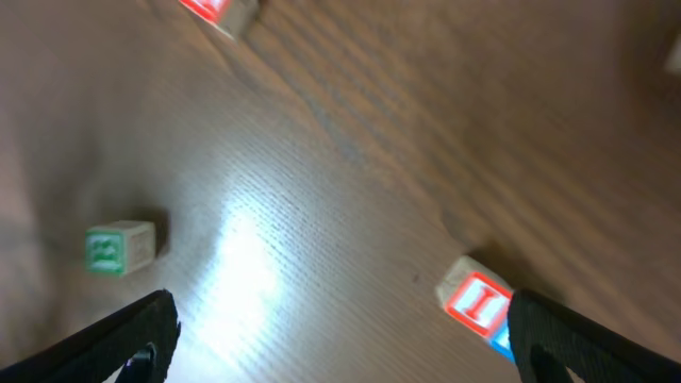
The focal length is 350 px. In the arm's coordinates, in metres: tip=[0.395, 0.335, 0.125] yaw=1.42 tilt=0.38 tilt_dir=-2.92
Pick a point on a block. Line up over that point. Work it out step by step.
Block: at (119, 240)
Going straight down, the gripper lands at: (367, 228)
Offset right in the image ≈ -0.160 m
Offset up in the image ≈ -0.009 m
Image right, in the arm's axes = (cos(yaw), sin(yaw)) = (cos(1.42), sin(1.42)) = (0.150, 0.989)
Image up, in the arm's axes = (-sin(yaw), cos(yaw)) = (-0.989, 0.150)
Move = offset right × image right + offset up × image up = -0.160 × (0.150, 0.989) + (-0.009) × (-0.989, 0.150) = (-0.015, -0.160) m
Target = tip + move = (0.395, 0.335) + (-0.015, -0.160) = (0.380, 0.175) m
Length of the move = √((-0.015)² + (-0.160)²) = 0.161 m
Lined up already (within 0.02 m)? 0.161 ≥ 0.02, so no
